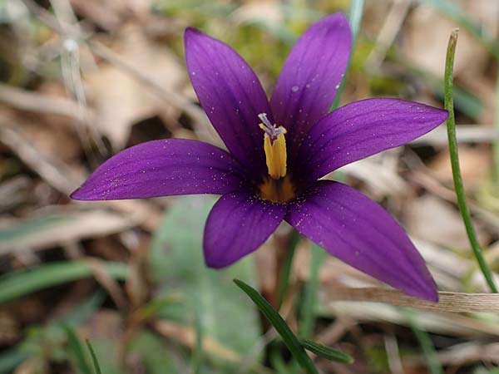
From the camera, how far is the surface at column 130, row 297?
=> 4.2 in
Straight-line distance, the green grass blade at pixel column 457, row 161 to the pale dry stick at pixel column 152, row 85?
=> 1.8 in
Between the broad green leaf at pixel column 200, row 279 and the purple flower at pixel column 281, row 159, what's the distance?
=> 1.0 in
